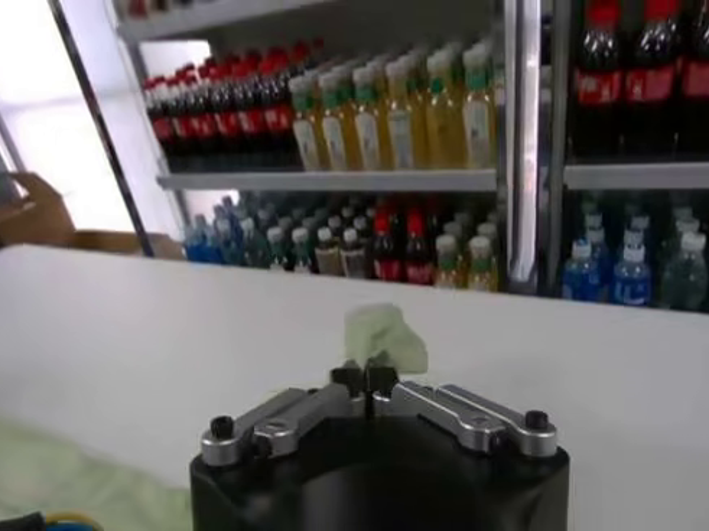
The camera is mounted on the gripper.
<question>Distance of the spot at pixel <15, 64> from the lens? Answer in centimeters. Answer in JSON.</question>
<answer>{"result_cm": 227.9}</answer>
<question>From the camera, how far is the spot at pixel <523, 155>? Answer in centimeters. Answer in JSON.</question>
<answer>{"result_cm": 73.0}</answer>
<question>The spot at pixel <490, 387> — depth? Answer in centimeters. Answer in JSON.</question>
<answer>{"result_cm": 29.2}</answer>
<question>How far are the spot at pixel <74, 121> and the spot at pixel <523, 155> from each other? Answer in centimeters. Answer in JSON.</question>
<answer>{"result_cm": 229.2}</answer>
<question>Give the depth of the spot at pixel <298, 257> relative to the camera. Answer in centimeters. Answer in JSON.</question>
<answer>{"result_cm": 114.6}</answer>
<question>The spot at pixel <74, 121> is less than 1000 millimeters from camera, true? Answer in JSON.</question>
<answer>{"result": false}</answer>
